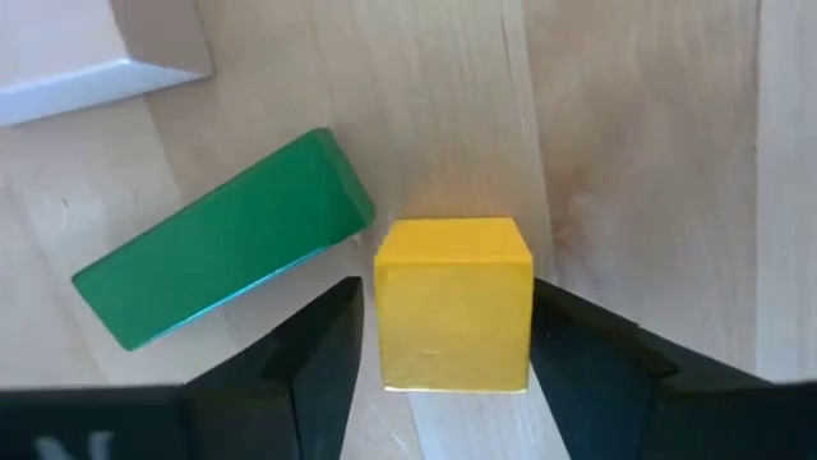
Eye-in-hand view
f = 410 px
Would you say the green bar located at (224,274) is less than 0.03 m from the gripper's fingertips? No
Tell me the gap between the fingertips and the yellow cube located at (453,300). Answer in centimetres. My estimate: 3.1 cm.
